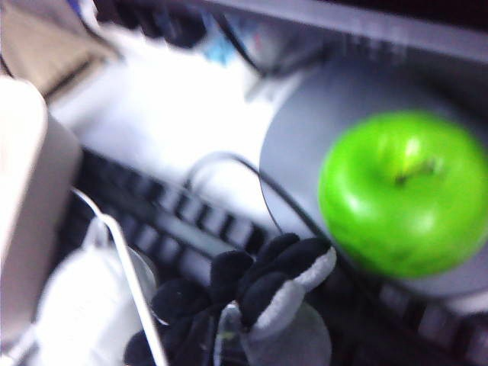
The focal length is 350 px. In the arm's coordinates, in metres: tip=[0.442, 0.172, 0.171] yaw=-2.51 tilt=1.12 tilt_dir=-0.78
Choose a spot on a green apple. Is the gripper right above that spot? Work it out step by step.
Green apple: at (404, 181)
Spot straight below the gripper: (302, 359)
Offset right in the picture ≈ 0.063 m
Offset up in the picture ≈ 0.061 m
Picture right, in the arm's axes = (cos(yaw), sin(yaw)) = (cos(-2.51), sin(-2.51)) = (-0.807, -0.590)
Picture up, in the arm's axes = (-sin(yaw), cos(yaw)) = (0.590, -0.807)
Move = offset right * picture right + offset up * picture up = 0.063 * (-0.807, -0.590) + 0.061 * (0.590, -0.807) = (-0.015, -0.086) m
New position = tip + move = (0.442, 0.172) + (-0.015, -0.086) = (0.427, 0.086) m
Length of the move = sqrt((-0.015)^2 + (-0.086)^2) = 0.087 m
Lined up (within 0.02 m)? 0.087 >= 0.02, so no
